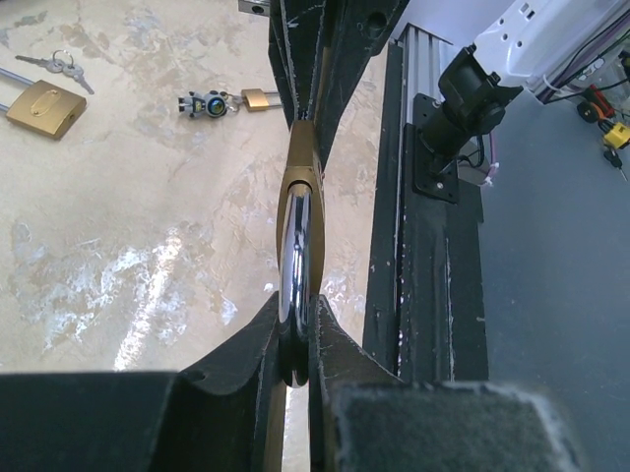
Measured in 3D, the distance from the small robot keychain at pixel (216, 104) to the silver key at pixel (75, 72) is 155 mm.
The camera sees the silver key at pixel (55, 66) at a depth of 414 mm.
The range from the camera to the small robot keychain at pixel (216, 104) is 442 mm.
